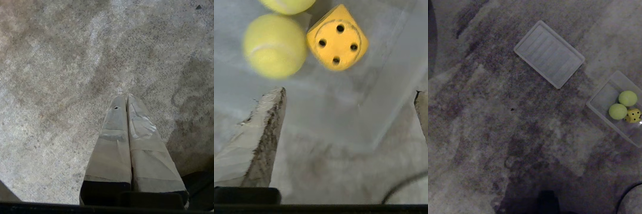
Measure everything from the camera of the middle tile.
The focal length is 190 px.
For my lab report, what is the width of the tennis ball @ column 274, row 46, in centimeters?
about 6.7 centimeters

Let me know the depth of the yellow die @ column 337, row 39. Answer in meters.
about 0.189 meters

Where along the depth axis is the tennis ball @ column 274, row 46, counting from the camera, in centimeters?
about 19.0 centimeters

